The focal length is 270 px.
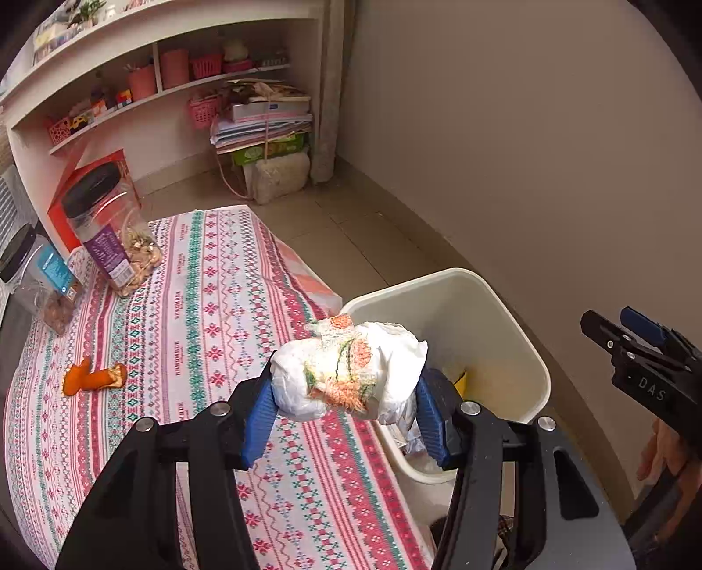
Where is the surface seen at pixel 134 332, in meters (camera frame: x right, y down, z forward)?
(-0.267, 0.053, 0.260)

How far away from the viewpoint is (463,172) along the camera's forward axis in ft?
1.774

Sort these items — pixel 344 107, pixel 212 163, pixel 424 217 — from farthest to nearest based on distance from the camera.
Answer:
pixel 212 163
pixel 344 107
pixel 424 217

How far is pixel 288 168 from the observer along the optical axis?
810 millimetres

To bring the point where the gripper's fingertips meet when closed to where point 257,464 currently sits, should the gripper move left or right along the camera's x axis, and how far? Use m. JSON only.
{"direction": "left", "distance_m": 0.078}

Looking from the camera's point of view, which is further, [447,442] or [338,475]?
[338,475]

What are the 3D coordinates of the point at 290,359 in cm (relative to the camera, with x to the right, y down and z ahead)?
(-2.0, 2.6, 9.5)

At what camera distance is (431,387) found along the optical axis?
3.44 inches

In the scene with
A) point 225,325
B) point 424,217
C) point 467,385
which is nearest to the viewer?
point 225,325

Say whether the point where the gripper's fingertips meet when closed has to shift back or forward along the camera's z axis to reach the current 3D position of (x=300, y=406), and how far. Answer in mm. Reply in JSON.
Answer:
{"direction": "back", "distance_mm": 38}

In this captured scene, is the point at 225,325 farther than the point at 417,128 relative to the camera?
No

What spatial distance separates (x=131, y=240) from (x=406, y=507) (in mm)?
431

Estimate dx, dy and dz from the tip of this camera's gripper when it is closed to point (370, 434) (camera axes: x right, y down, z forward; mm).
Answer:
(23, 99, 94)

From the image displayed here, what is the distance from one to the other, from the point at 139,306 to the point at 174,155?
0.981 meters

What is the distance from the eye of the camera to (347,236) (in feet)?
2.577

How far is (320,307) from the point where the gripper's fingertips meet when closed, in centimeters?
19.6

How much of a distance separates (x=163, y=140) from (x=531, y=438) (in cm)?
130.2

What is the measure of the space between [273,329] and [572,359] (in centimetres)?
59.2

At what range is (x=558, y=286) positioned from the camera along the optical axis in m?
0.419

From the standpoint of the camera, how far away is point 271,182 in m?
0.808

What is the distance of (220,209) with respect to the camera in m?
0.431

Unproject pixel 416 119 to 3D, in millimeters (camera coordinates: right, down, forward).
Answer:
(183, -442, 580)

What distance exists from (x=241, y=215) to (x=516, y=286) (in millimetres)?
578

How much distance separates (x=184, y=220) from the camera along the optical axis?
0.384 metres

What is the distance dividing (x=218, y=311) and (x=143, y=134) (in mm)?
1048

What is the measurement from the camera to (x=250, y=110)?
0.641m

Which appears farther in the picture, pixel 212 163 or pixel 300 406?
pixel 212 163
